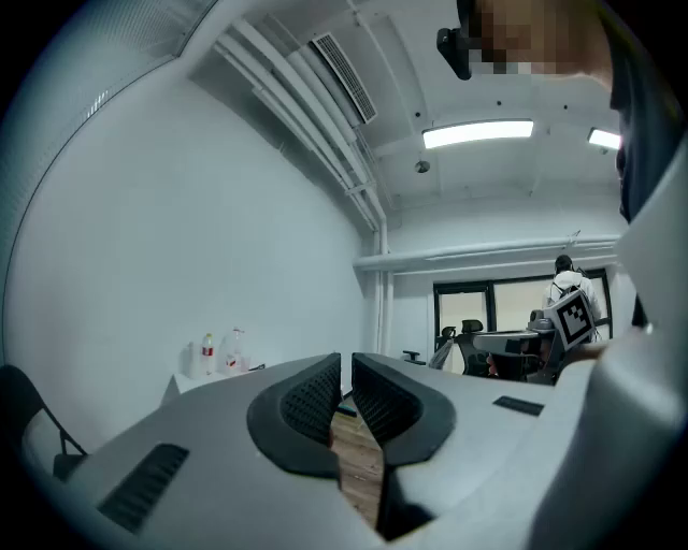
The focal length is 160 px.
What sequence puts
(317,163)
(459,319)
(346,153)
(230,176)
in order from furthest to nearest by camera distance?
(459,319)
(317,163)
(346,153)
(230,176)

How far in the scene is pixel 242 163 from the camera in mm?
1031

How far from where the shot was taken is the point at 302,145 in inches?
66.61

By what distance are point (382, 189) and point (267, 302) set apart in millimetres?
2496

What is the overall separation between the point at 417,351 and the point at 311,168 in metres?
3.030

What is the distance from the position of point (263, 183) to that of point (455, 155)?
2634 mm

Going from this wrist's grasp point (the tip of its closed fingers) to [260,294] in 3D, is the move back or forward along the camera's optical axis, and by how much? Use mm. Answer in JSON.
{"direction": "forward", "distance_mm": 1054}

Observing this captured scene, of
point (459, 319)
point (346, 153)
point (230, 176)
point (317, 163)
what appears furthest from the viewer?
point (459, 319)

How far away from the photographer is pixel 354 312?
2503 millimetres

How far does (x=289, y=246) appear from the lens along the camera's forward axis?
147.5 cm

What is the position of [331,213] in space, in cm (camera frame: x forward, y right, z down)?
(218.7, -19.8, -86.7)

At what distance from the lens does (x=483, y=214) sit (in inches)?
86.89

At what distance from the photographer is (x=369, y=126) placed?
1.617 meters

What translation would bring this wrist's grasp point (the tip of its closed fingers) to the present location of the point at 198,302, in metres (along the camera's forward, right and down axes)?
(0.651, -0.881, 0.111)

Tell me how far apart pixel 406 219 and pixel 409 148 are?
3.908ft

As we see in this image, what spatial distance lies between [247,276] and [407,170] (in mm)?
2734

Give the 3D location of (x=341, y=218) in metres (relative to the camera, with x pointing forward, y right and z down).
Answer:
(2.427, -0.069, -0.871)

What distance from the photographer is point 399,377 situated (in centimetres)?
7.0

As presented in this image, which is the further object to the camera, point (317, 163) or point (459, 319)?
point (459, 319)

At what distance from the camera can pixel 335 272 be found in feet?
7.057

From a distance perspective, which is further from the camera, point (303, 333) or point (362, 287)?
point (362, 287)

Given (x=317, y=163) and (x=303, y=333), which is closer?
(x=303, y=333)

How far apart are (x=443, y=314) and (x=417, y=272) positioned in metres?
0.843

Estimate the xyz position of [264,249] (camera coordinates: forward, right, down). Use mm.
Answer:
(1230, -655, -204)

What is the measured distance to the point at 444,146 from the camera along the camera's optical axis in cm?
175.2

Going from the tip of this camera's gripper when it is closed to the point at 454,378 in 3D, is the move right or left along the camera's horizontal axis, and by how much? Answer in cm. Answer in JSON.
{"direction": "right", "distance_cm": 4.2}

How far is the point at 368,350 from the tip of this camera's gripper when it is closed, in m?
2.693
